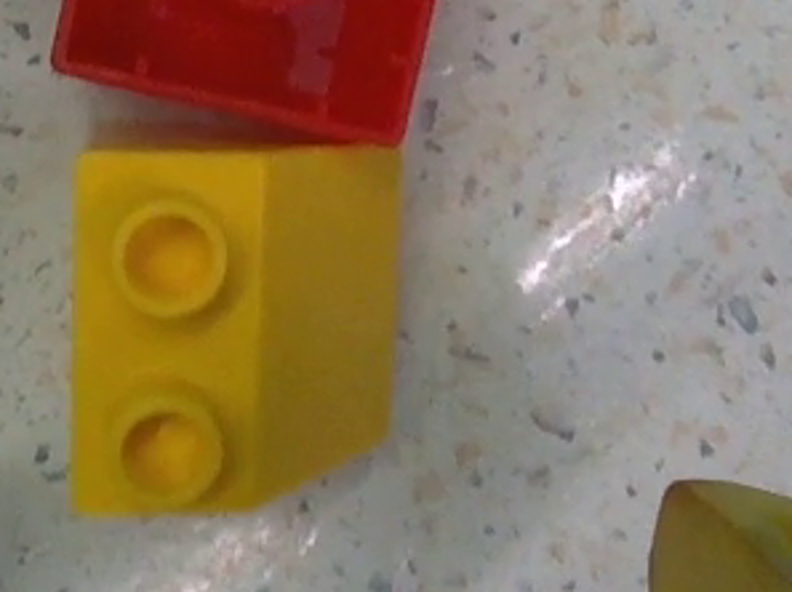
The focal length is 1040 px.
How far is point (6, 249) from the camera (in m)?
0.113
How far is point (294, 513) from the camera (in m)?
0.121
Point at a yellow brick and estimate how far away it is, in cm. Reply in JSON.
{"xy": [233, 268], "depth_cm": 8.8}
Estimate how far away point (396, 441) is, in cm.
12.1
